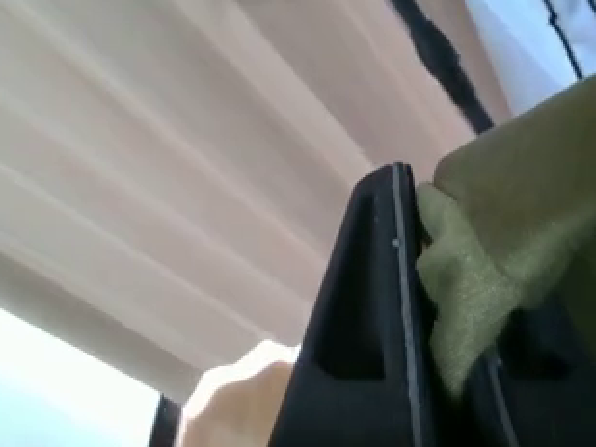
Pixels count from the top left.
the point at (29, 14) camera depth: 0.892 m
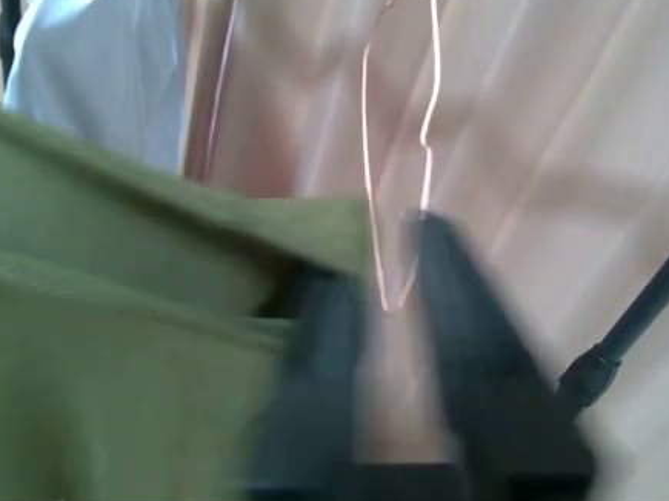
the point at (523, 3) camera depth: 0.521 m
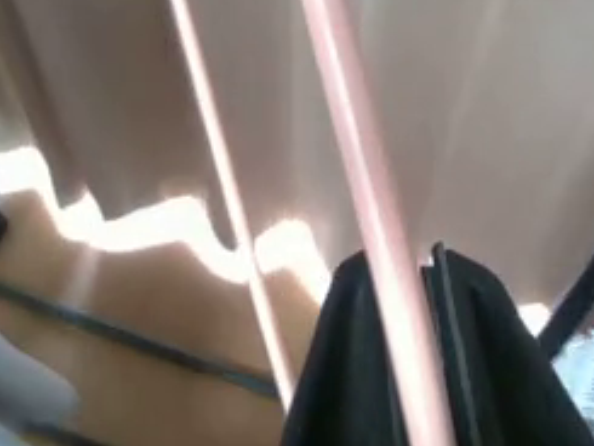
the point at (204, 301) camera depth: 1.078 m
